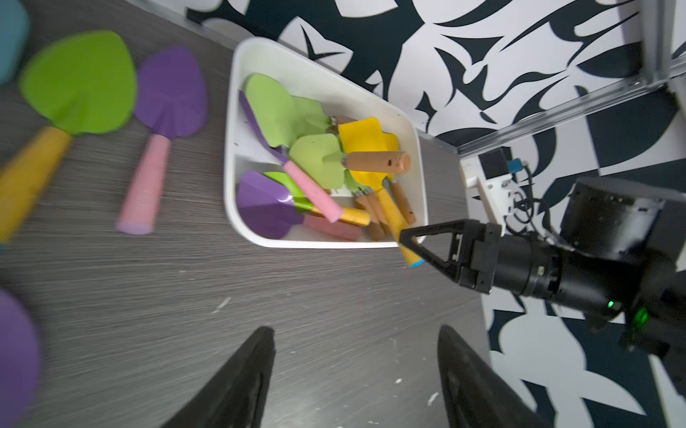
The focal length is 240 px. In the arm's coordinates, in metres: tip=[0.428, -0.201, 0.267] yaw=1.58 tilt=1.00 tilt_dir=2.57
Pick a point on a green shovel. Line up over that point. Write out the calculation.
Green shovel: pixel (79, 81)
Spot straight below the gripper: (212, 307)
Error right in the picture ≈ -0.150 m
Error up in the picture ≈ 0.201 m
Picture right, in the arm's axes = (cos(yaw), sin(yaw)) = (cos(1.58), sin(1.58)) = (-0.009, 1.000)
Picture up, in the arm's axes = (-sin(yaw), cos(yaw)) = (-1.000, -0.009)
Move = error right × picture right + error up × picture up = -0.150 × (-0.009, 1.000) + 0.201 × (-1.000, -0.009) = (-0.200, -0.152) m
Target = tip + move = (0.428, -0.201) + (-0.200, -0.152) = (0.228, -0.353) m
Length of the move = √((-0.200)² + (-0.152)²) = 0.251 m
Lined up to begin with (within 0.02 m)? 0.251 ≥ 0.02, so no
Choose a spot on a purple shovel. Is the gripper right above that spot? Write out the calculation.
Purple shovel: pixel (170, 88)
Spot straight below the gripper: (212, 307)
Error right in the picture ≈ -0.083 m
Error up in the picture ≈ 0.231 m
Picture right, in the arm's axes = (cos(yaw), sin(yaw)) = (cos(1.58), sin(1.58)) = (-0.009, 1.000)
Picture up, in the arm's axes = (-sin(yaw), cos(yaw)) = (-1.000, -0.009)
Move = error right × picture right + error up × picture up = -0.083 × (-0.009, 1.000) + 0.231 × (-1.000, -0.009) = (-0.230, -0.085) m
Target = tip + move = (0.428, -0.201) + (-0.230, -0.085) = (0.198, -0.286) m
Length of the move = √((-0.230)² + (-0.085)²) = 0.245 m
Lined up (within 0.02 m)? 0.245 ≥ 0.02, so no
